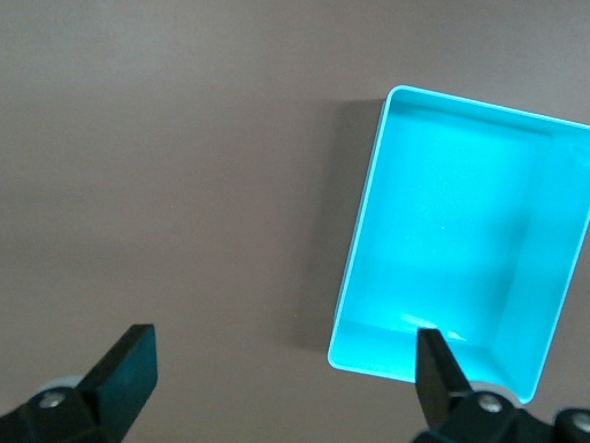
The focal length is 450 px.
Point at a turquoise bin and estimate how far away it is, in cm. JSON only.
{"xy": [481, 193], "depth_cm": 57.2}
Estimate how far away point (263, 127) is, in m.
0.562
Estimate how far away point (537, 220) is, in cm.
55.6
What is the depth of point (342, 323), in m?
0.590
